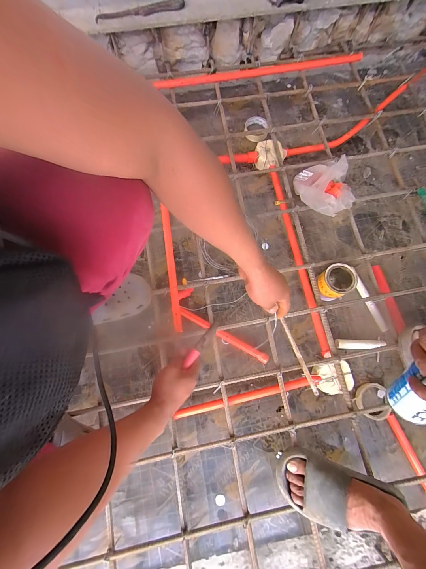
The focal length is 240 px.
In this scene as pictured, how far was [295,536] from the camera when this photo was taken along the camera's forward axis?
0.600 metres

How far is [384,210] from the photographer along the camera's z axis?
0.812 meters

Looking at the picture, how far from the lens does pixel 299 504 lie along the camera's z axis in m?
0.524

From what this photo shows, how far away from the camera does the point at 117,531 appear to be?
0.586m

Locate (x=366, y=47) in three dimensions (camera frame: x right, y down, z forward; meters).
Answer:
(0.626, -0.961, 0.964)

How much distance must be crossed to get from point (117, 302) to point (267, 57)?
1.073 m

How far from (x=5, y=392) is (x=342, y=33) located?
4.663 feet

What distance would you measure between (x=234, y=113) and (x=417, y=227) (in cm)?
75.9

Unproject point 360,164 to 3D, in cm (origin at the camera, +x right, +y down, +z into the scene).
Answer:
(52.9, -42.9, 84.8)

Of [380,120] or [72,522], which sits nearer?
[72,522]

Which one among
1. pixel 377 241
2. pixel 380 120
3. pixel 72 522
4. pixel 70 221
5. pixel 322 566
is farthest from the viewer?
pixel 380 120

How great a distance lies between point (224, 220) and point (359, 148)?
0.842 metres

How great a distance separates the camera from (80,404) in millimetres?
647

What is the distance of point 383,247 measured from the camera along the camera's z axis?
783 mm

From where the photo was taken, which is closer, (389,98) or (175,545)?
(175,545)

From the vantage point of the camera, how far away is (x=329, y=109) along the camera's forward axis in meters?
0.934

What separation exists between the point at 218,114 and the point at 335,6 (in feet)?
1.641

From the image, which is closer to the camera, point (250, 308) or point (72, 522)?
point (72, 522)

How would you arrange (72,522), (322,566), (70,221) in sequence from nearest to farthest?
(70,221) → (72,522) → (322,566)

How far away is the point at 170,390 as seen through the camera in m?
0.433

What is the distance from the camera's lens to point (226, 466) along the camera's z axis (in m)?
0.626

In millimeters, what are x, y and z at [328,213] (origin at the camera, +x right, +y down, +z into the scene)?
(340, -209, 696)

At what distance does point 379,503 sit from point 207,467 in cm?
38.0
